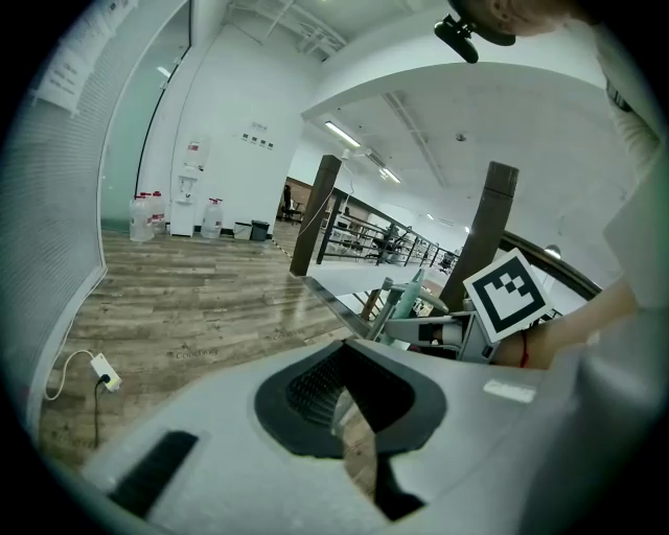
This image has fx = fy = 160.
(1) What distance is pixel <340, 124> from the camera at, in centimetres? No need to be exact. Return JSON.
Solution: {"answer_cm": 357}
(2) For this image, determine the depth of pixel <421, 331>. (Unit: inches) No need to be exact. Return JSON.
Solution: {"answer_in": 6}
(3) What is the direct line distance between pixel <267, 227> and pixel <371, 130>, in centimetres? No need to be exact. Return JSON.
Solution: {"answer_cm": 387}
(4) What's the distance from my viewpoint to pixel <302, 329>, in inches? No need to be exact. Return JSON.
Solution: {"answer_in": 39}
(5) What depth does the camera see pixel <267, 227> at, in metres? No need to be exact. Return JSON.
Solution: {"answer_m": 2.32}
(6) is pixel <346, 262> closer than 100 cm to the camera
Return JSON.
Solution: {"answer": false}
